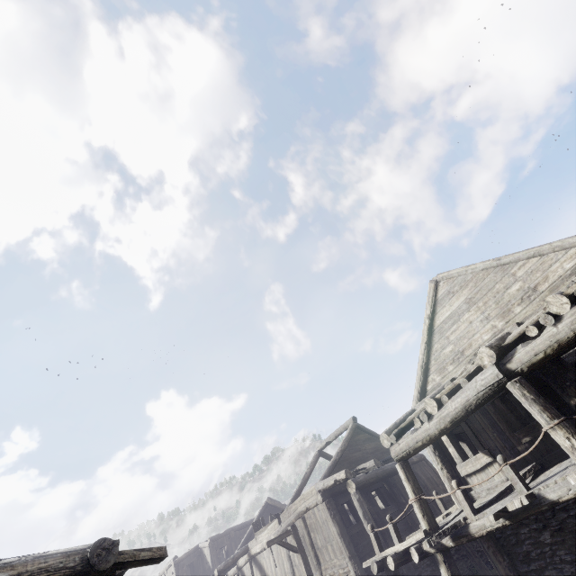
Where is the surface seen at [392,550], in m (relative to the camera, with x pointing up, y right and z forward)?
(-7.84, 3.13, 8.61)

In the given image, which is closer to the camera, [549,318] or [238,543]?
[549,318]

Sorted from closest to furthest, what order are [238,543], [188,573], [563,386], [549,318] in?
[549,318], [563,386], [238,543], [188,573]

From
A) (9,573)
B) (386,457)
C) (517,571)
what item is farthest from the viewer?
(386,457)

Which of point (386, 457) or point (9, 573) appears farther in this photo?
point (386, 457)

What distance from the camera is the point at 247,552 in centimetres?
1892

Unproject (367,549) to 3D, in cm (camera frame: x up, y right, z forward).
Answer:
(-1195, 364, 1316)

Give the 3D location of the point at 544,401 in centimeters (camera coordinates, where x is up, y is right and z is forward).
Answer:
(-245, 554, 621)

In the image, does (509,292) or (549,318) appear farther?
(509,292)

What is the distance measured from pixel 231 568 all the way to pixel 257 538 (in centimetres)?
387

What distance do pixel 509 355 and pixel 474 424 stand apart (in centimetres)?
373

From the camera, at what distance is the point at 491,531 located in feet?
21.6

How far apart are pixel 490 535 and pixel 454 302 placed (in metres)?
7.00

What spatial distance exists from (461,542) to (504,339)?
5220mm

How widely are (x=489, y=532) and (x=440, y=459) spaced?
3298mm

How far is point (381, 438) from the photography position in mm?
9688

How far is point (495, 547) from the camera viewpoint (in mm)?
8250

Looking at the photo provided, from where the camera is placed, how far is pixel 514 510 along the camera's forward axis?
20.5ft

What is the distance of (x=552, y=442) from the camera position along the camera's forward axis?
762cm

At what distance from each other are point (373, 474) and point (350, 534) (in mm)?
2746

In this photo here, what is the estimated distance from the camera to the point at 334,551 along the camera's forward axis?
1325cm

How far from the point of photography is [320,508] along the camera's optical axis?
1435 cm

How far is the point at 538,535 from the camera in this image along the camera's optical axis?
759cm
